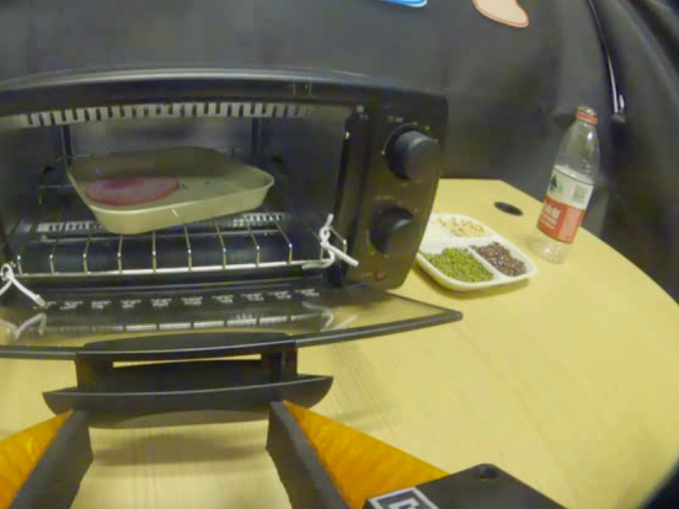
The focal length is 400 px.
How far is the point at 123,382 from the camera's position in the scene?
0.125 metres

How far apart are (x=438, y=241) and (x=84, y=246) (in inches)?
15.31

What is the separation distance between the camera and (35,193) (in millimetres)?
275

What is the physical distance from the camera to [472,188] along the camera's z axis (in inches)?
29.59

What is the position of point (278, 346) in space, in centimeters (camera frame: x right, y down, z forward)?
(-2.3, 4.1, 15.4)

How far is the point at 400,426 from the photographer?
0.823 feet

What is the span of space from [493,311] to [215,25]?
53.4 centimetres

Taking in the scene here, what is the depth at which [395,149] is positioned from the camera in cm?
27.2

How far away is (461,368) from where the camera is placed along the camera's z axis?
313mm

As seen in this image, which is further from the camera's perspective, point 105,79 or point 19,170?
point 19,170

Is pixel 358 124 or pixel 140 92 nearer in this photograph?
pixel 140 92

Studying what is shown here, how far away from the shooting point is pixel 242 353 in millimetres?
148

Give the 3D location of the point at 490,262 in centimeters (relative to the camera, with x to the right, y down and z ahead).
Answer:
(18.6, 1.2, 45.1)

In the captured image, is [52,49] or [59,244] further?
[52,49]

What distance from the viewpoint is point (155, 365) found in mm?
142

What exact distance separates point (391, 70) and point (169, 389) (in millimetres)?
646

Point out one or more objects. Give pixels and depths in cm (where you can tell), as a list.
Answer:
- beige tray (225,203)
- water bottle (568,187)
- black electric oven (191,89): 19.6 cm

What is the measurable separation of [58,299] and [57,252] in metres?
0.060
